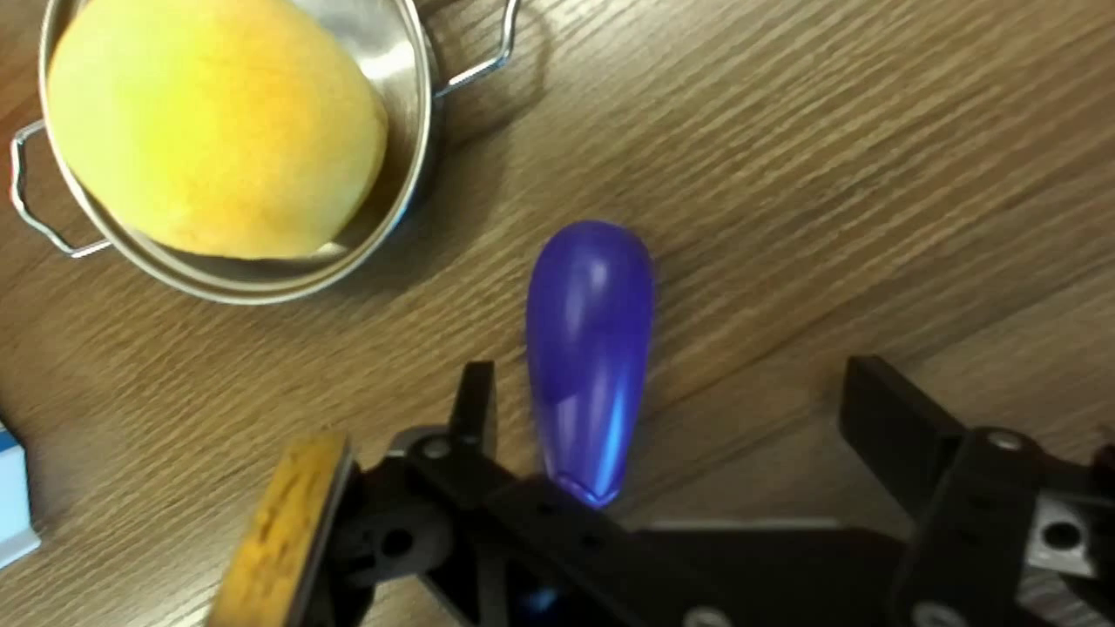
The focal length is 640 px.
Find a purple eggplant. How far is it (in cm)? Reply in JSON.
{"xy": [592, 347], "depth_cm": 15.6}
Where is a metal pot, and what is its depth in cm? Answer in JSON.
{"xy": [415, 170], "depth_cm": 15.2}
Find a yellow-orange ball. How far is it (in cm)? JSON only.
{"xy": [219, 130], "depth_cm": 12.8}
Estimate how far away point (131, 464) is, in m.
0.213
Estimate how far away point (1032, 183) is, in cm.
16.0
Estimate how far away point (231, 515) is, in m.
0.211
